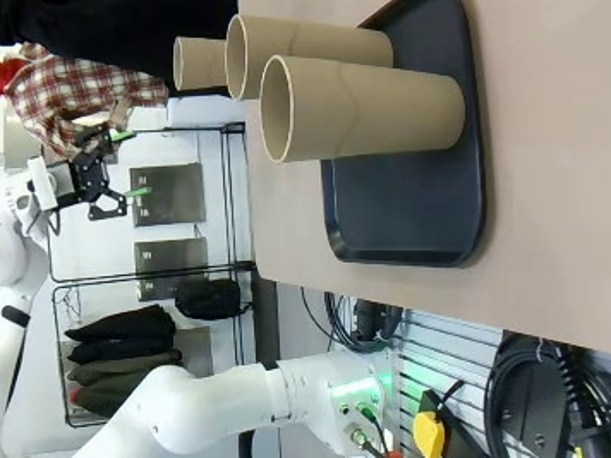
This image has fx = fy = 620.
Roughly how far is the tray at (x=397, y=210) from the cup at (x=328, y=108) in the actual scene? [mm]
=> 211 mm or so.
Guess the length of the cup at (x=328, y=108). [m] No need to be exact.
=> close to 0.17 m
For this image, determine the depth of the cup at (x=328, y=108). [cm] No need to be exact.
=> About 44 cm.
